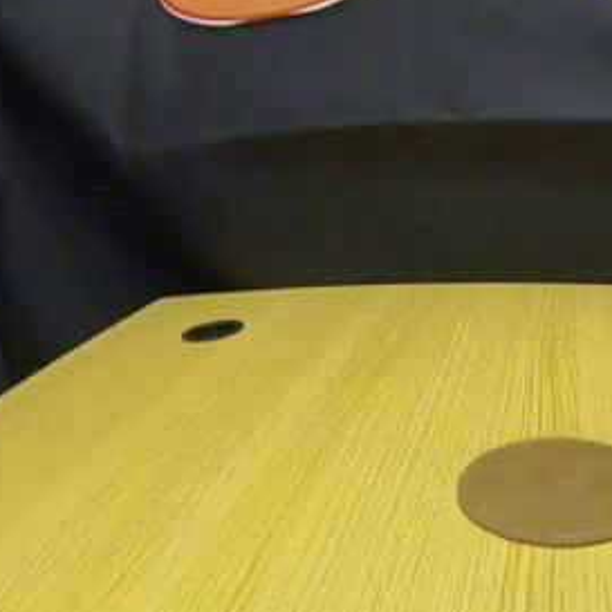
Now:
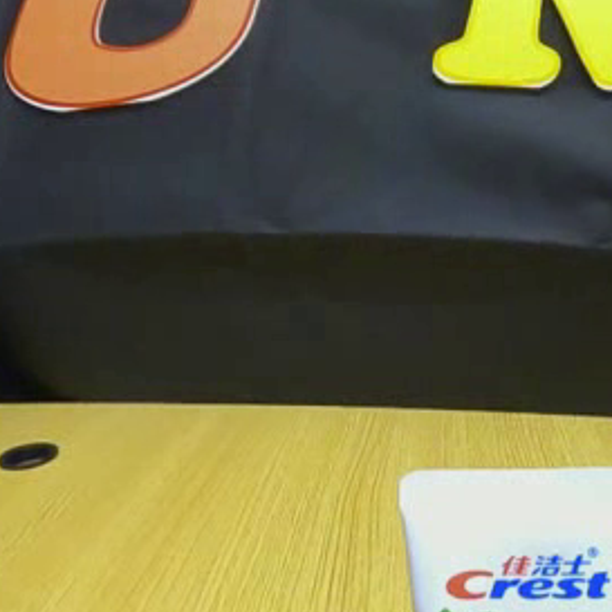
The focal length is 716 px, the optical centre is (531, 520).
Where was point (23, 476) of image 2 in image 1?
[210, 346]
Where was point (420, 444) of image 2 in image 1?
[607, 308]
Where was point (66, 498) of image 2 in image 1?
[257, 359]
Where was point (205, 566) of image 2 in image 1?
[413, 404]
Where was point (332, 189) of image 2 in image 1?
[504, 82]
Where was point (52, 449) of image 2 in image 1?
[237, 324]
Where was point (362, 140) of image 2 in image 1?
[528, 37]
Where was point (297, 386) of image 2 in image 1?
[479, 268]
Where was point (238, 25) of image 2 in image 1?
out of view
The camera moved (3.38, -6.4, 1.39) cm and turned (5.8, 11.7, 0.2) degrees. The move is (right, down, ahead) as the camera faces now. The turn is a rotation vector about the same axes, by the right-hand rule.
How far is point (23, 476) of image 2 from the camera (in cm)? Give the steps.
In image 1: (210, 346)
Lens distortion: too large to triangulate
Depth by eye ≈ 44.1 cm
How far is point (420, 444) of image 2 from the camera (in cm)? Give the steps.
In image 1: (607, 308)
Lens distortion: too large to triangulate
Depth by eye ≈ 57.2 cm
